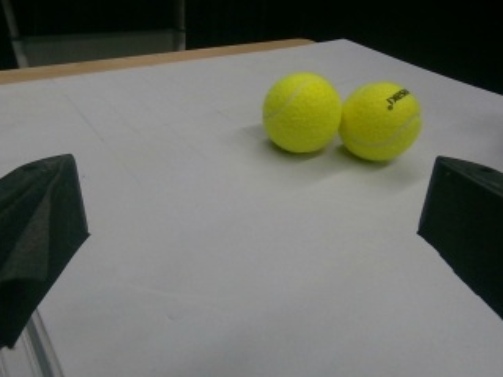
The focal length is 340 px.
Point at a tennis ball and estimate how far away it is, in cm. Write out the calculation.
Pixel: (302, 98)
Edges: (301, 73), (301, 151)
Apparent size = 151 - 73 = 78 px
Real size: about 6.3 cm
Depth = focal length * real size / apparent size = 340 * 6.3 / 78 = 27.5 cm
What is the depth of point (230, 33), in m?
1.463
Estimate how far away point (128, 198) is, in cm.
23.3
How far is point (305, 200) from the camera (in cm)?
25.2
